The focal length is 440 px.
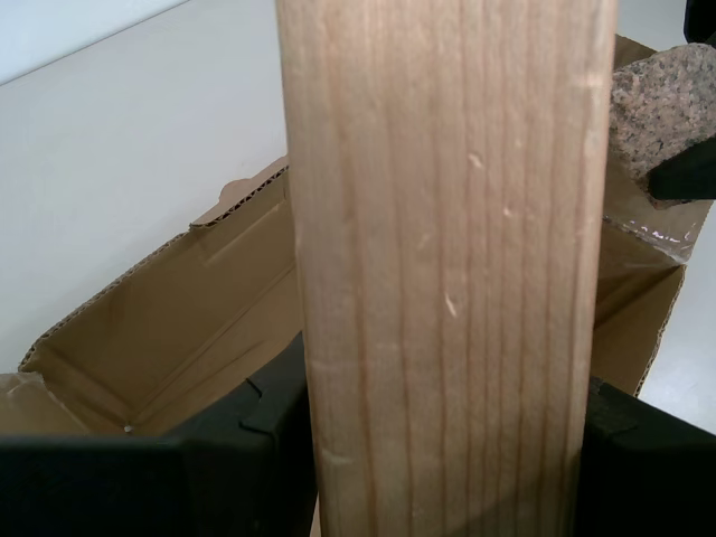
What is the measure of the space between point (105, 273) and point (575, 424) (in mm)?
321

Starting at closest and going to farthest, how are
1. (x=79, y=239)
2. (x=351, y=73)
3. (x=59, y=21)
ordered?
(x=351, y=73), (x=79, y=239), (x=59, y=21)

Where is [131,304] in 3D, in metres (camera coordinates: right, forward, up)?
(-0.107, 0.199, -0.014)

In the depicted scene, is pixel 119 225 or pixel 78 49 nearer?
pixel 119 225

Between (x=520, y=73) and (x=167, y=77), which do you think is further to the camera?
(x=167, y=77)

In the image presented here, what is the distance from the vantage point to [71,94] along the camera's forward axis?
38.8cm

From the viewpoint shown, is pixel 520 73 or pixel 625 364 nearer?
pixel 520 73

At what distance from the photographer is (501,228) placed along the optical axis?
54mm

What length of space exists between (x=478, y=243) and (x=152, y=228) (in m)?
0.324

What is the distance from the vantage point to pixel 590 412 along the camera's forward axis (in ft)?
0.209

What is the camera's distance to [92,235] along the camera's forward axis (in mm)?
318

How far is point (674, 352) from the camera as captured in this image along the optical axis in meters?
0.323

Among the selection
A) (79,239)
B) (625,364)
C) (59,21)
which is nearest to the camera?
(625,364)

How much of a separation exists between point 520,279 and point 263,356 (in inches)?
9.58

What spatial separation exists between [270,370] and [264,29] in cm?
49.1

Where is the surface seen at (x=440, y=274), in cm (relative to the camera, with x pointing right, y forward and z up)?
(0.9, 5.5, 0.0)

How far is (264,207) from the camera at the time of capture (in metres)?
0.242

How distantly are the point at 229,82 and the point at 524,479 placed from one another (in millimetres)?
445

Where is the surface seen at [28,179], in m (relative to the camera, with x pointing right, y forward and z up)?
(-0.261, 0.337, 0.072)

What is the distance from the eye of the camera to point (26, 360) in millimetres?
164

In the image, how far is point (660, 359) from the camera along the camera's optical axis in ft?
1.046

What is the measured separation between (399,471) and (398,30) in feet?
0.181

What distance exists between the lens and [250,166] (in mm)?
370
